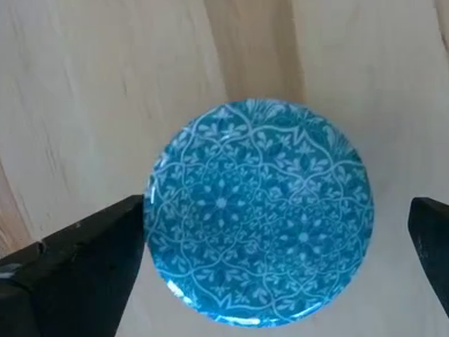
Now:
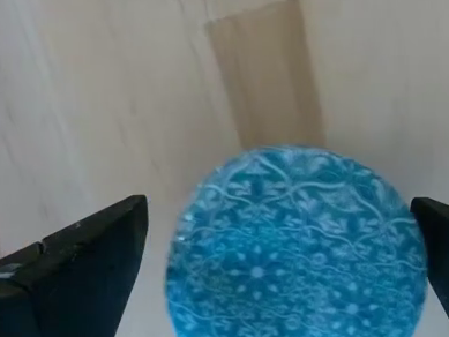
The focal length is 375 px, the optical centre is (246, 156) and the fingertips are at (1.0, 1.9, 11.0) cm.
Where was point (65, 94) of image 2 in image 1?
[74, 50]
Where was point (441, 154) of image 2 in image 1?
[409, 122]
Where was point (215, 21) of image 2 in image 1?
out of view
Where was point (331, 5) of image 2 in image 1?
out of view
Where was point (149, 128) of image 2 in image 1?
[145, 83]
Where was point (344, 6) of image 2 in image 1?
out of view
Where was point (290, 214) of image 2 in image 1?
[250, 153]
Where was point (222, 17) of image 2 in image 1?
out of view
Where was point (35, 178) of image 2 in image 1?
[43, 122]
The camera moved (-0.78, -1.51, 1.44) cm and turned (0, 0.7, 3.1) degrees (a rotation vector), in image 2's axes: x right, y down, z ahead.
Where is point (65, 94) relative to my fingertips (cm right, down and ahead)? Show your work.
Match in image 1: (74, 50)
Lens distortion: small
With the camera's turn undone = (74, 50) rotated by (0, -0.7, -3.1) degrees = (63, 59)
Shift in y = 59 - 94 = -35 px
Pixels from centre = 59 - 156 = -97 px
Depth = (focal length * move down - pixels from centre * move ahead) / shift = (375 * (-1.51) - (-97) * 1.44) / (-35) = (-566.25 - (-139.68)) / (-35) = -426.57 / (-35) = 12.2 cm
Right of the camera = (x - centre x) * depth / focal length = (65 - 246) * 12.2 / 375 = -5.9 cm
Down from the camera = (y - centre y) * depth / focal length = (94 - 156) * 12.2 / 375 = -2.0 cm
From the fingertips = (right, down, depth) - fingertips = (-5.9, -2.0, 12.2) - (1.0, 1.9, 11.0) = (-6.9, -3.9, 1.2) cm
Between the fingers? no
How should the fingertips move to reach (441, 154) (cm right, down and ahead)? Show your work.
Match in image 1: (409, 122)
Lens distortion: small
With the camera's turn undone = (409, 122) rotated by (0, -0.7, -3.1) degrees = (402, 114)
Shift in y = 114 - 154 = -40 px
Pixels from centre = 114 - 156 = -42 px
Depth = (focal length * move down - pixels from centre * move ahead) / shift = (375 * (-1.51) - (-42) * 1.44) / (-40) = (-566.25 - (-60.48)) / (-40) = -505.77 / (-40) = 12.6 cm
Right of the camera = (x - centre x) * depth / focal length = (441 - 246) * 12.6 / 375 = 6.6 cm
Down from the camera = (y - centre y) * depth / focal length = (154 - 156) * 12.6 / 375 = -0.1 cm
From the fingertips = (right, down, depth) - fingertips = (6.6, -0.1, 12.6) - (1.0, 1.9, 11.0) = (5.6, -2.0, 1.6) cm
Between the fingers? no
